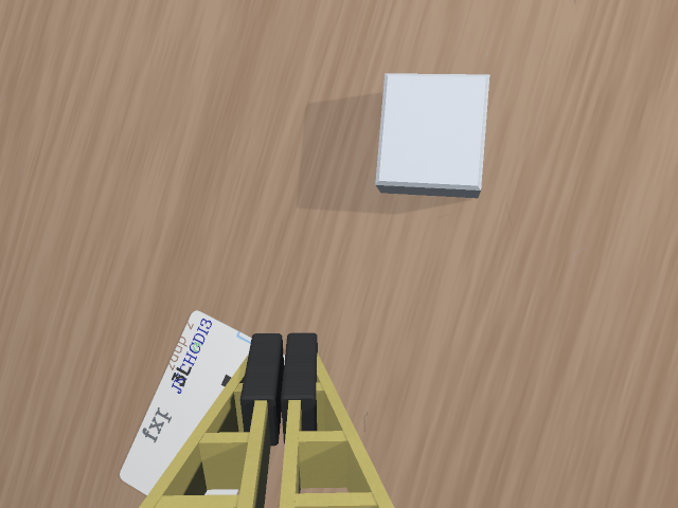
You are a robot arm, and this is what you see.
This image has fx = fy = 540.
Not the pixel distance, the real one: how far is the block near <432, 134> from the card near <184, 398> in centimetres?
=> 15.8 centimeters
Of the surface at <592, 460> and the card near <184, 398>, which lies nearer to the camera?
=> the surface at <592, 460>
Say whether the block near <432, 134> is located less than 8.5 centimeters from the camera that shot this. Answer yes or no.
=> no
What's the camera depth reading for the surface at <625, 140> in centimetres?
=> 21.6 centimeters
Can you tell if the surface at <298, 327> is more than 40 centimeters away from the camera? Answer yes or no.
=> no
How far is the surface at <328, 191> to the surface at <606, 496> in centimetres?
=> 16.6 centimeters
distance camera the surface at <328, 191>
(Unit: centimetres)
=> 23.9 centimeters
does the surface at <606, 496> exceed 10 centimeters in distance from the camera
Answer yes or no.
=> yes
